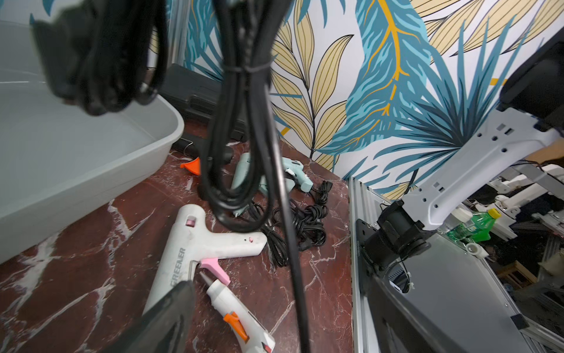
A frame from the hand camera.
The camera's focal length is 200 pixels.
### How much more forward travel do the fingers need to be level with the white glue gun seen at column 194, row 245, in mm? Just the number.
131

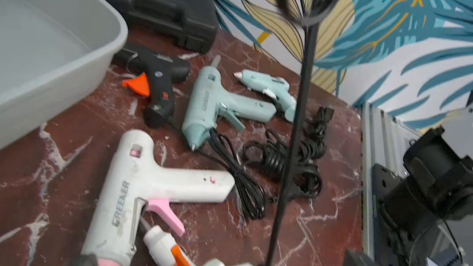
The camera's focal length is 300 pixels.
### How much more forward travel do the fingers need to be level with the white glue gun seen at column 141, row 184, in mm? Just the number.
171

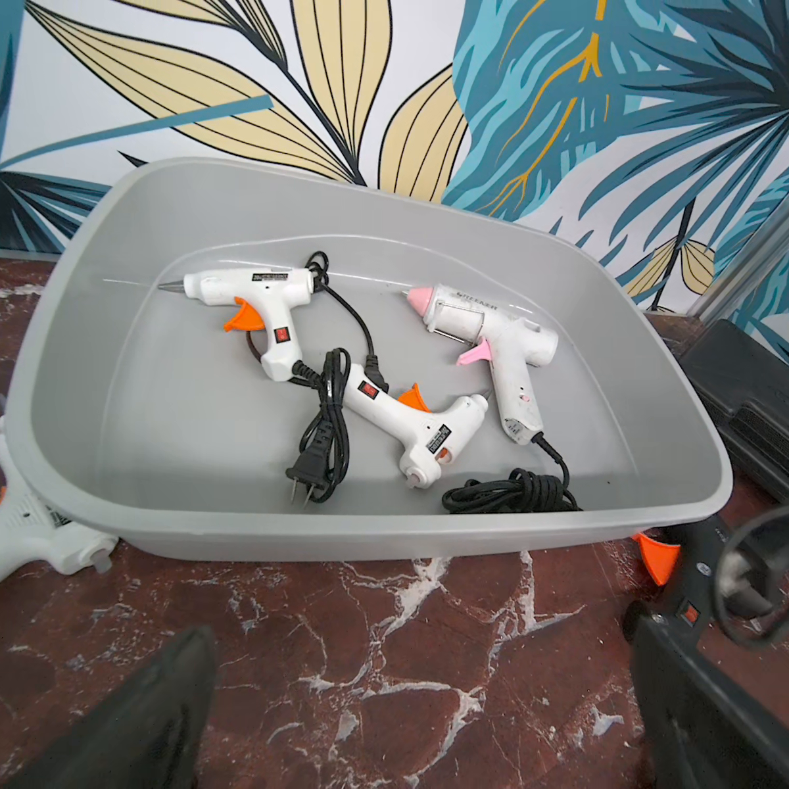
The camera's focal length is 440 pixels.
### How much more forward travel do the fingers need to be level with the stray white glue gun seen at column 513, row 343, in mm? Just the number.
354

